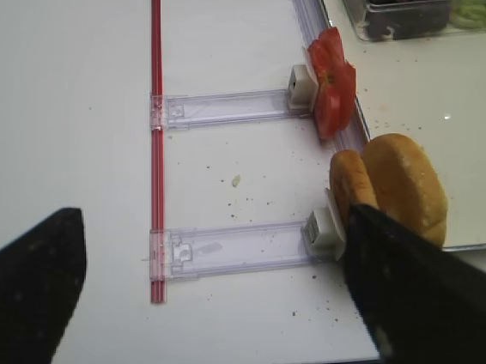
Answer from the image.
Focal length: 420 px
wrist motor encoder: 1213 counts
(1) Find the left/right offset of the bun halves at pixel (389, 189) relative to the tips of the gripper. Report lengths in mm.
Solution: Right by 118 mm
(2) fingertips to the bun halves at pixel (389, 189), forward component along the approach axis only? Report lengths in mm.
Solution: 146 mm
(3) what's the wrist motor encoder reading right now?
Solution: 1213 counts
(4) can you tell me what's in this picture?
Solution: a pale work surface with two clear plastic strips, a thin rod on the left, and a red piece and tan bun-like pieces on the right, with dark gripper fingers at the bottom.
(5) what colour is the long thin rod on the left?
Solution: dark red
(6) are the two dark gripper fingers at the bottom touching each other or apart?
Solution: apart
